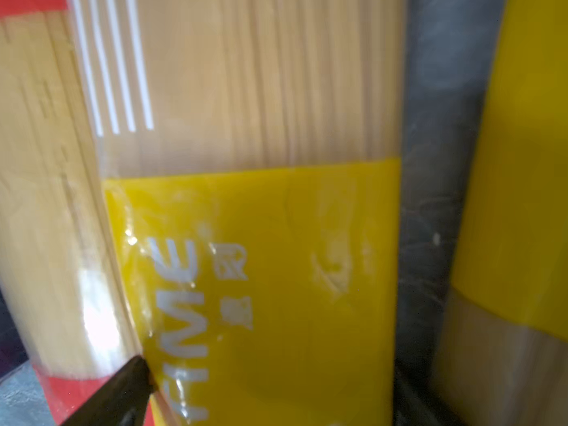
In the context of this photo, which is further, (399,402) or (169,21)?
(399,402)

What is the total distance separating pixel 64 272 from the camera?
0.302 feet

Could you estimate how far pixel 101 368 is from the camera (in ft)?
0.327

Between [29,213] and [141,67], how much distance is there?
6.9cm

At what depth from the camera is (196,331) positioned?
7.2 cm

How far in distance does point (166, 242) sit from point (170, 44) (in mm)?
44

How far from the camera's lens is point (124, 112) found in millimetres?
64

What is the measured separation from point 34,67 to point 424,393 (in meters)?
0.143

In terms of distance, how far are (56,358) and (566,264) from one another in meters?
0.162

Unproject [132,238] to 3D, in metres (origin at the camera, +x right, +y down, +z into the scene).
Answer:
(-0.040, 0.006, 0.069)

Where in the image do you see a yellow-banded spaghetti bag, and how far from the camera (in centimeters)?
(272, 265), 6.7 centimeters

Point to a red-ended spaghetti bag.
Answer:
(11,181)

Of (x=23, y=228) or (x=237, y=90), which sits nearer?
(x=237, y=90)

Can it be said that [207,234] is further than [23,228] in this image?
No

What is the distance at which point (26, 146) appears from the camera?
8.2cm

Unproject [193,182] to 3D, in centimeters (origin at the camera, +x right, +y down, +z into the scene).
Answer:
(-2.2, -0.7, 6.4)

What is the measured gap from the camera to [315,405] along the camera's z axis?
0.075 metres

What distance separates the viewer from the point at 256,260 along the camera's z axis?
6.6cm

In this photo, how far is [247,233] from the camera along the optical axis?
0.065m
